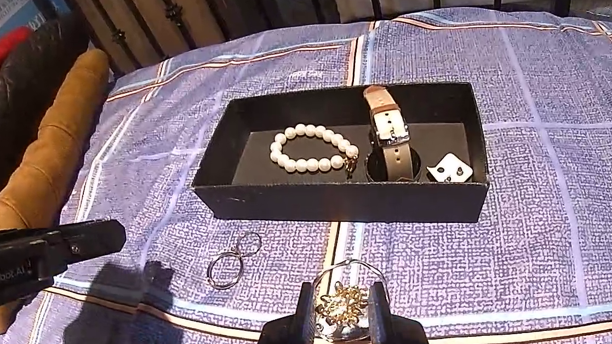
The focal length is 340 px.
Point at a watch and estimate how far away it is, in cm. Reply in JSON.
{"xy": [390, 129], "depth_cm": 19.7}
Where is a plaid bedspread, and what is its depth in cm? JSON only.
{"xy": [594, 272], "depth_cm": 16.6}
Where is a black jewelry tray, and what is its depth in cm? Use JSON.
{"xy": [339, 198], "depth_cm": 21.1}
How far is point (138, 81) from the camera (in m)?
0.43
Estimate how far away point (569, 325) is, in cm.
15.3
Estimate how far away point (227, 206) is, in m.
0.24
